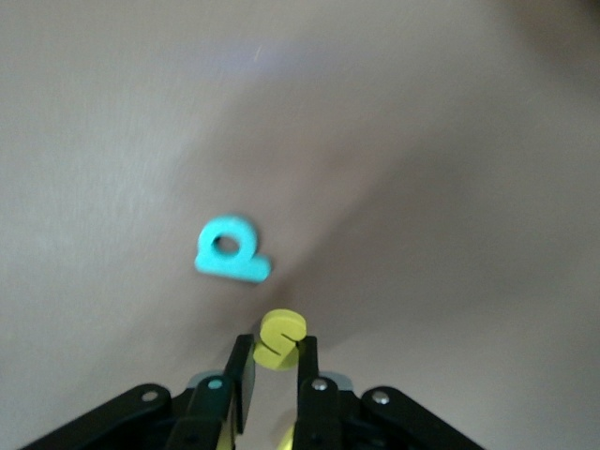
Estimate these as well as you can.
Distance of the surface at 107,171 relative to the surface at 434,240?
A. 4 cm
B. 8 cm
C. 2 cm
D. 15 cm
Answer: D
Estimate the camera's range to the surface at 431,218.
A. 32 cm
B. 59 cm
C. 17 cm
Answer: C
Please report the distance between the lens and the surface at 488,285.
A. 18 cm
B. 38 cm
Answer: A
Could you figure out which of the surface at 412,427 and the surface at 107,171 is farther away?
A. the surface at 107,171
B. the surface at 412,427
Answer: A
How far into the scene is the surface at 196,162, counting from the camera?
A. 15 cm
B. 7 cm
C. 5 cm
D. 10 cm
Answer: A
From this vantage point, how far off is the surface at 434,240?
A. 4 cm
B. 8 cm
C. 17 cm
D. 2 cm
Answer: C
